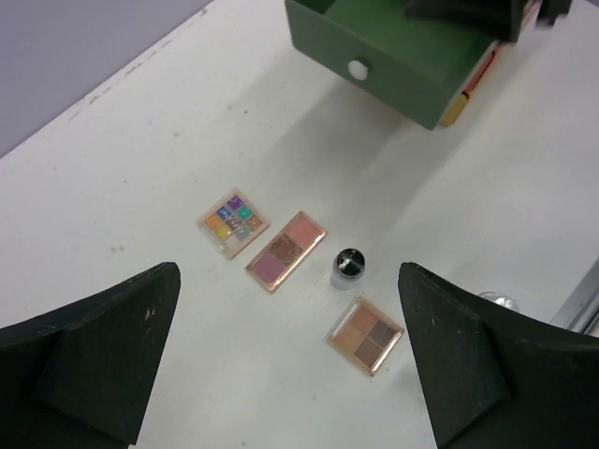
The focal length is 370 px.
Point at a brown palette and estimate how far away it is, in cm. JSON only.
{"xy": [365, 336], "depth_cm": 43.3}
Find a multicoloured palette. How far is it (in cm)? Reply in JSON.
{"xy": [234, 224], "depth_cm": 48.3}
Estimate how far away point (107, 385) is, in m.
0.095
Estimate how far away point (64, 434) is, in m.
0.080
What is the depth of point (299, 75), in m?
0.562
